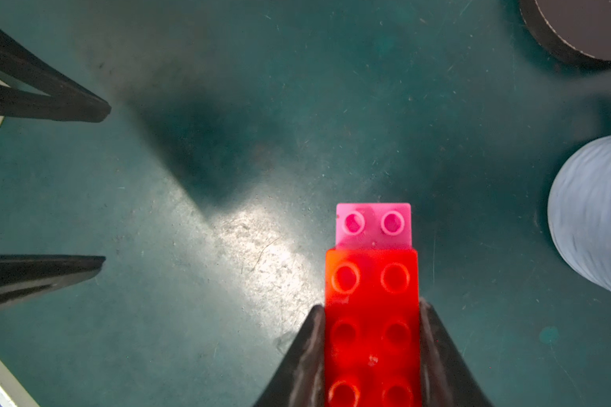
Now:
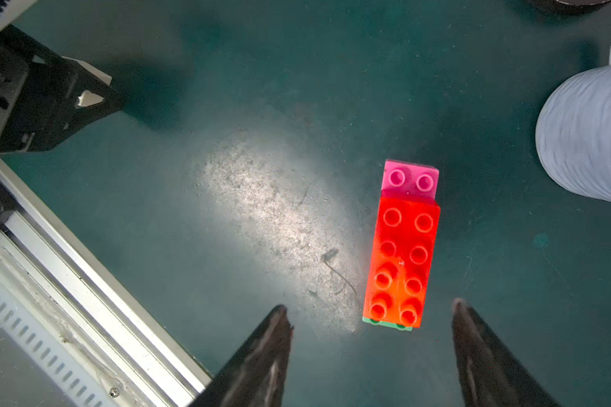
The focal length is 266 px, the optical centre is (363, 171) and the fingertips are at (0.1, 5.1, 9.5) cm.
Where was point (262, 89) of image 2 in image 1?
[213, 123]
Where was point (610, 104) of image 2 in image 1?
out of view
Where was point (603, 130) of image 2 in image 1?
out of view
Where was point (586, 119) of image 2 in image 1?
out of view
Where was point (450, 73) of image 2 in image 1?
[448, 123]
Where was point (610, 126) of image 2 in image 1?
out of view
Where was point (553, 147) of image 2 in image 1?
[572, 228]
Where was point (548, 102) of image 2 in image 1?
[564, 170]
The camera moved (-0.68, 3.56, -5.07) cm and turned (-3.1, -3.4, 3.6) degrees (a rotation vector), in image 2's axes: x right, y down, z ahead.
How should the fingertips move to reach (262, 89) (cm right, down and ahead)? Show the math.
Same point in image 1: (213, 123)
Lens distortion: small
With the camera's turn undone = (213, 123) rotated by (3.1, 3.4, -3.6) degrees = (229, 119)
Shift in x = 229 - 262 = -33 px
Pixels from centre = 229 - 363 = -134 px
Depth = (focal length × move right - pixels from centre × move ahead) / shift = (266 × (-0.68) - (-134) × (-5.07)) / (-33) = (-180.88 - 679.38) / (-33) = -860.26 / (-33) = 26.1 cm
Right of the camera ≈ -9.9 cm
Down from the camera ≈ -7.5 cm
From the fingertips = (right, down, depth) - fingertips = (-9.9, -7.5, 26.1) - (0.1, 5.1, 9.5) = (-10.0, -12.6, 16.6) cm
Between the fingers? no
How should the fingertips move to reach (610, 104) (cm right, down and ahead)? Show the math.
Same point in image 1: out of view, so can't triangulate
Depth by eye ≈ 16.7 cm
Right of the camera ≈ 15.5 cm
Down from the camera ≈ -3.9 cm
From the fingertips = (right, down, depth) - fingertips = (15.5, -3.9, 16.7) - (0.1, 5.1, 9.5) = (15.4, -9.0, 7.2) cm
Between the fingers? no
